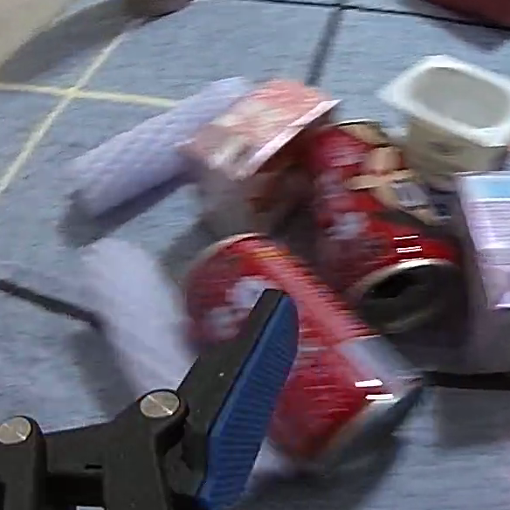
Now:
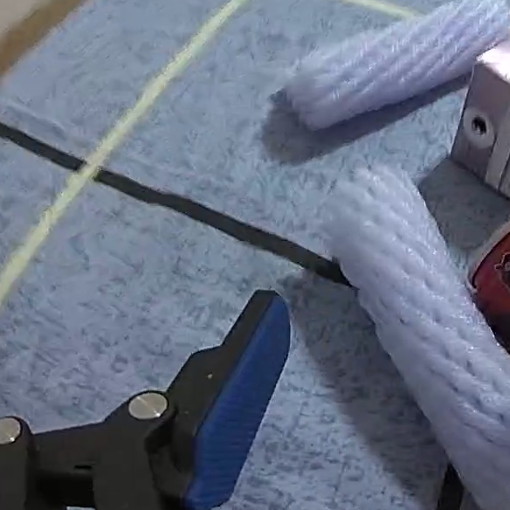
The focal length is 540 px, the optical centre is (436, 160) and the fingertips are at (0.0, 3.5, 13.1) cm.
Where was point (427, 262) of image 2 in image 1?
[142, 307]
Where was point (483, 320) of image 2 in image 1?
[183, 348]
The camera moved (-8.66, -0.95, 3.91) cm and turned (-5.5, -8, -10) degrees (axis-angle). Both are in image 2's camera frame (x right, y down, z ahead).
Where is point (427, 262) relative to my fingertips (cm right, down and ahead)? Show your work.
Match in image 1: (142, 307)
Lens distortion: too large to triangulate
Depth ≈ 15.0 cm
Right of the camera = (x − centre x) × depth ÷ focal length = (427 − 436) × 15.0 ÷ 540 = -0.2 cm
Down from the camera = (y − centre y) × depth ÷ focal length = (262 − 160) × 15.0 ÷ 540 = 2.8 cm
From the fingertips = (right, down, depth) − fingertips = (-0.2, 2.8, 15.0) − (0.0, 3.5, 13.1) = (-0.2, -0.7, 1.9) cm
Would the fingertips close on that exact spot? no
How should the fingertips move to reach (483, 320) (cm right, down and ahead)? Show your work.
Match in image 1: (183, 348)
Lens distortion: too large to triangulate
Depth ≈ 14.5 cm
Right of the camera ≈ 1.3 cm
Down from the camera ≈ 4.5 cm
From the fingertips = (right, down, depth) − fingertips = (1.3, 4.5, 14.5) − (0.0, 3.5, 13.1) = (1.3, 1.0, 1.4) cm
Would the fingertips close on that exact spot? maybe
